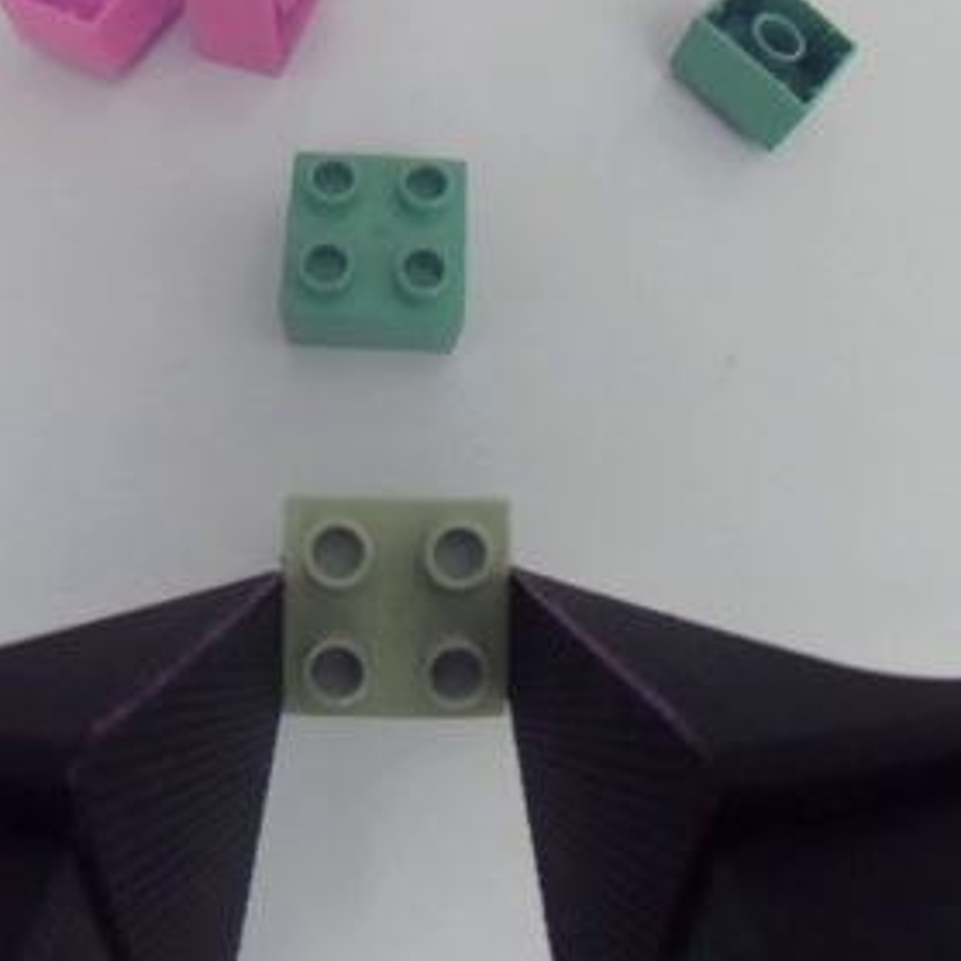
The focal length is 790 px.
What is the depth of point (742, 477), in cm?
14.6
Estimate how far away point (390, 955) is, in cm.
12.1
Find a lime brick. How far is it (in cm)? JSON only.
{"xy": [397, 594], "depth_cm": 10.0}
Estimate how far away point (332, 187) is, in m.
0.136
